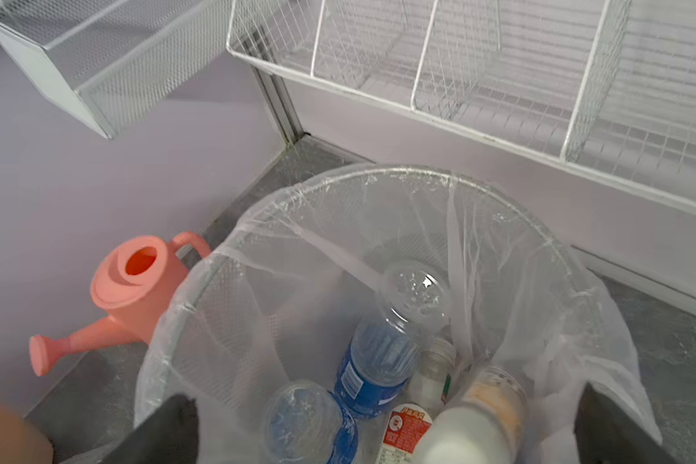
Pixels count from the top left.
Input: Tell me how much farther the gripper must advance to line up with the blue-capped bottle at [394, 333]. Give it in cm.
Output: Approximately 24.8 cm.
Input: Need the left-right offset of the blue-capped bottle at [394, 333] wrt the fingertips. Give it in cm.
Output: Right: 0.9 cm.
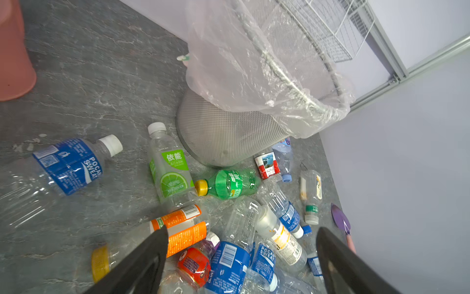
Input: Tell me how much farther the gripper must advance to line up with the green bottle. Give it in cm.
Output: Approximately 22.2 cm.
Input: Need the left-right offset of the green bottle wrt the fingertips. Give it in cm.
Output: Left: 0.9 cm.
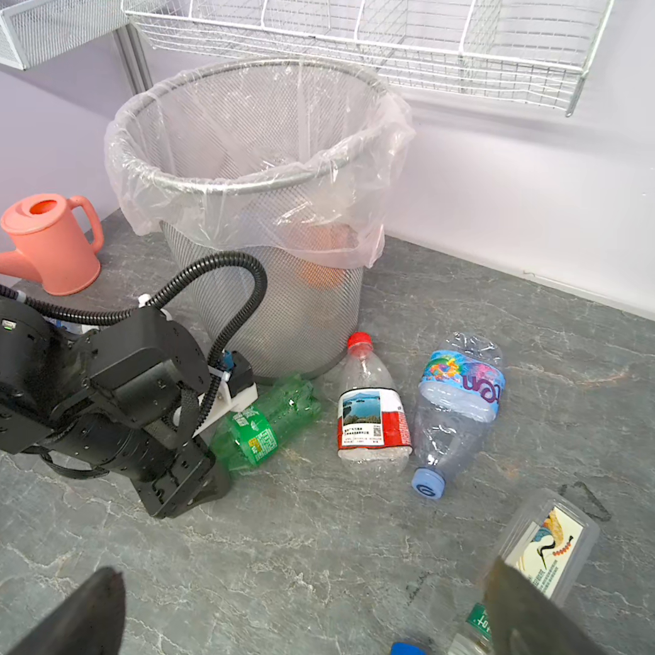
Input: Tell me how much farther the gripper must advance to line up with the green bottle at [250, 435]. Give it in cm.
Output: Approximately 29.2 cm.
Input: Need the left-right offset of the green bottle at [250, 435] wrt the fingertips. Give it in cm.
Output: Left: 5.5 cm.
